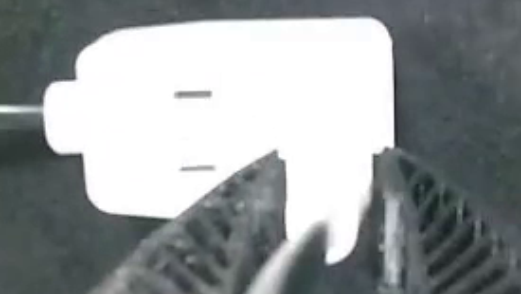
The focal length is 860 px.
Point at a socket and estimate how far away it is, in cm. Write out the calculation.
Location: (233, 107)
Edges: (46, 139), (393, 139)
Span in pixels = 393 − 46 = 347 px
Physical span ≈ 5.6 cm
Depth = focal length × physical span ÷ span in pixels = 860 × 5.6 ÷ 347 = 13.9 cm
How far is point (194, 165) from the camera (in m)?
0.13
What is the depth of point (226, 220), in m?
0.11
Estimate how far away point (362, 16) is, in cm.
14.9
